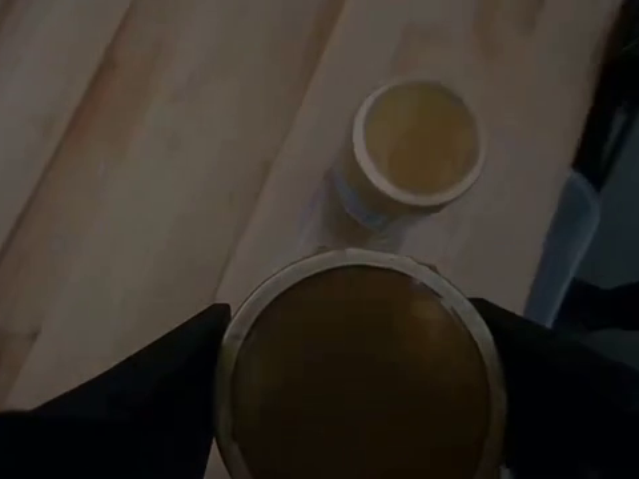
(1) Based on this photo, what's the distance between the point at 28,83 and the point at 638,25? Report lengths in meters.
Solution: 0.426 meters
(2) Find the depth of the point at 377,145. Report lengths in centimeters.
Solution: 18.6 centimeters
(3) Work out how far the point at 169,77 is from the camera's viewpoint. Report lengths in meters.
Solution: 0.299 meters
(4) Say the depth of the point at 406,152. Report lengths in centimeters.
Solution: 18.8 centimeters
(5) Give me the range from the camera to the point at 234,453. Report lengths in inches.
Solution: 3.2 inches
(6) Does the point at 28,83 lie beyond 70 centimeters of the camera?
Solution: no
